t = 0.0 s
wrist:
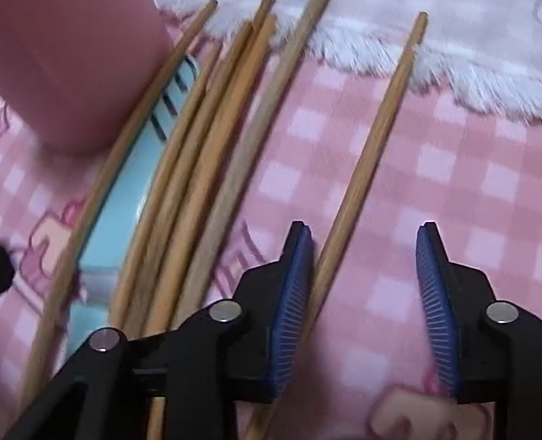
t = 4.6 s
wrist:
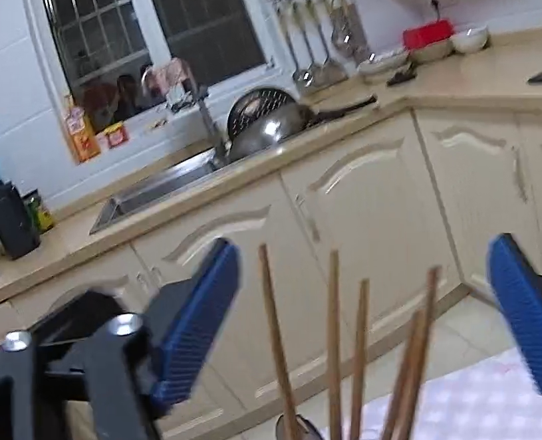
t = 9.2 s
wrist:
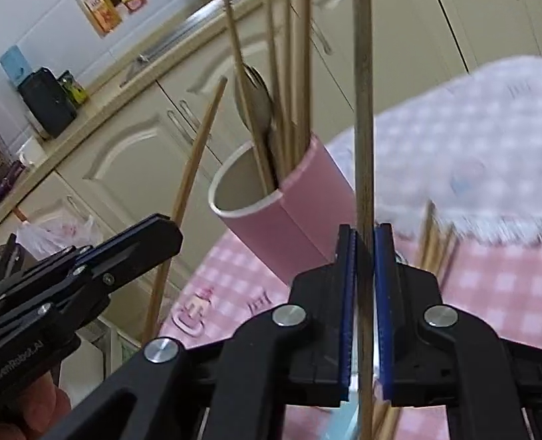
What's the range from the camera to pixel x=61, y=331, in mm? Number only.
139
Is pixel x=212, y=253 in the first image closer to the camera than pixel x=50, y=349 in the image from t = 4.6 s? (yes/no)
No
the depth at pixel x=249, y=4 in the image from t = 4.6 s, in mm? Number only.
1516
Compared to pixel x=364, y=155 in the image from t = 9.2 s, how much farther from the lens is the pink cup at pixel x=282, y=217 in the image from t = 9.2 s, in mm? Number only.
104
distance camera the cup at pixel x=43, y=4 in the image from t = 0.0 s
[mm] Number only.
100
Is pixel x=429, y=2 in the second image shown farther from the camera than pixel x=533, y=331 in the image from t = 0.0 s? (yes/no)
Yes
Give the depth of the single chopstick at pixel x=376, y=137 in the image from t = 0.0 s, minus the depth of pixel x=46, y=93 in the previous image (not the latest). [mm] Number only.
-1218
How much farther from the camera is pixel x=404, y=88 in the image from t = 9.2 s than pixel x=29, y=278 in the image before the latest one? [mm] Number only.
264
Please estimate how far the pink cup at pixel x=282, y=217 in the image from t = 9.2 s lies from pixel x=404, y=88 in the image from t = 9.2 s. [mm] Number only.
1164
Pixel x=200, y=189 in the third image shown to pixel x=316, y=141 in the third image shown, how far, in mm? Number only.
1062
